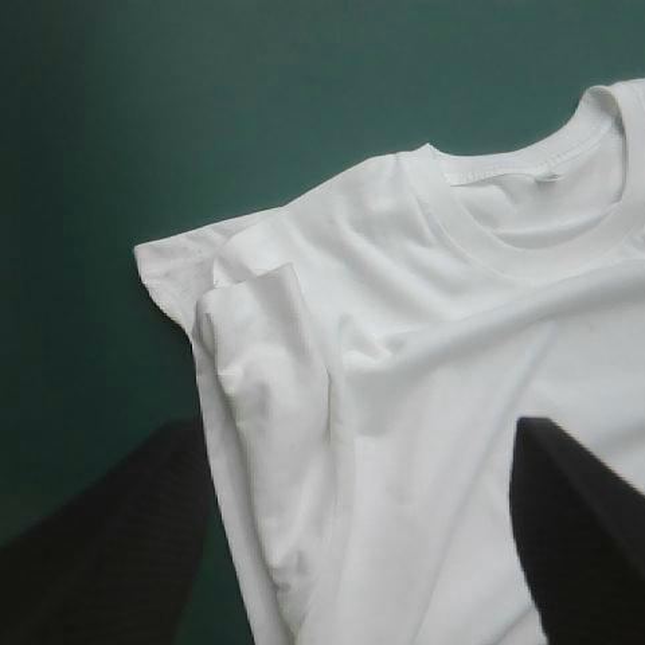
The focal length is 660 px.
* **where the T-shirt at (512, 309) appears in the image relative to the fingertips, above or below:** above
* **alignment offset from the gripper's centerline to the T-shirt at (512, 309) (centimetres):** right by 9.5, then down by 8.4
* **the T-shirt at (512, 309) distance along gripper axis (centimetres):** 27.5
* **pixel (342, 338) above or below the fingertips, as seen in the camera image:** above
